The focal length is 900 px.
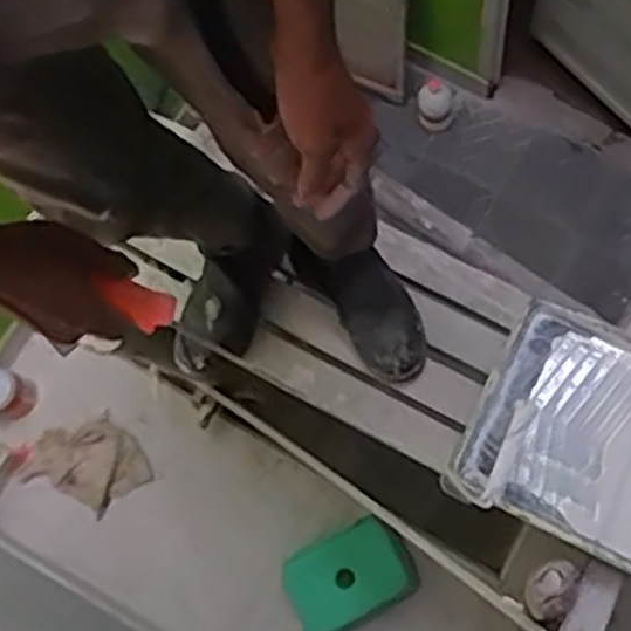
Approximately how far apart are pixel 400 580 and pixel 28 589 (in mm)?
800

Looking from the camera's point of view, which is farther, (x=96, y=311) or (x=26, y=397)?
(x=26, y=397)

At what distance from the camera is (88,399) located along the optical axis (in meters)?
2.423

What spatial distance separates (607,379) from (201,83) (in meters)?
0.735

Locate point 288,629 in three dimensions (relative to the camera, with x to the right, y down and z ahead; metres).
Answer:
(-0.053, 0.731, 2.176)

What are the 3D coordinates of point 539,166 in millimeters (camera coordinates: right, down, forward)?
(644, -428, 2512)

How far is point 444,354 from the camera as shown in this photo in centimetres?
130.2

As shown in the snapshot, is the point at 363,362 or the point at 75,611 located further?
the point at 75,611

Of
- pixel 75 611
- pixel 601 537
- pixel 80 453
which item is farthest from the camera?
pixel 80 453

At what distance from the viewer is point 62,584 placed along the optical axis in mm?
2197

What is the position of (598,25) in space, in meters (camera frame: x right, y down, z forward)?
(0.738, -0.758, 2.240)

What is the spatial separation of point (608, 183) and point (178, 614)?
158.3 cm

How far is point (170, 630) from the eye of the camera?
2188 mm

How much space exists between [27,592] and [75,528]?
267 millimetres

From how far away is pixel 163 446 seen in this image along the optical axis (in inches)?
93.95

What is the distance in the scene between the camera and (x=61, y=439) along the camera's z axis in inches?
93.11

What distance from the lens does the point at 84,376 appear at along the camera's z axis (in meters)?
2.440

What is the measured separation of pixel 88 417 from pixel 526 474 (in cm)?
147.0

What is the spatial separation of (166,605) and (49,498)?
0.395 metres

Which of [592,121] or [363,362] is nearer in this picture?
[363,362]

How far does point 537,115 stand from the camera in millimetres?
2534

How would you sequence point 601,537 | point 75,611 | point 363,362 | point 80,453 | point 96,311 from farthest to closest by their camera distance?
point 80,453 > point 75,611 > point 363,362 > point 601,537 > point 96,311

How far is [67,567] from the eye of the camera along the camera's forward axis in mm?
2249
